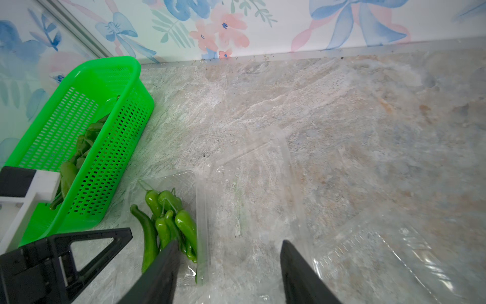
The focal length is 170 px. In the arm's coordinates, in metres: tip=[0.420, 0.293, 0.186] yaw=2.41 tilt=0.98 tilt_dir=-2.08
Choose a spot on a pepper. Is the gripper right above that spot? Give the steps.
Pepper: at (150, 251)
Going straight down, the gripper lands at: (270, 247)
Error right in the image ≈ -0.172 m
Error up in the image ≈ -0.006 m
Image right, in the arm's axes = (cos(yaw), sin(yaw)) = (cos(2.41), sin(2.41)) = (-0.744, 0.668)
Image up, in the arm's axes = (-sin(yaw), cos(yaw)) = (-0.668, -0.744)
Move = error right · image right + error up · image up = -0.172 · (-0.744, 0.668) + (-0.006) · (-0.668, -0.744) = (0.132, -0.110) m
New position = tip + move = (0.420, 0.293) + (0.132, -0.110) = (0.552, 0.183) m
Length of the move = √(0.132² + (-0.110)²) = 0.172 m
Lined up (within 0.02 m)? 0.172 ≥ 0.02, so no
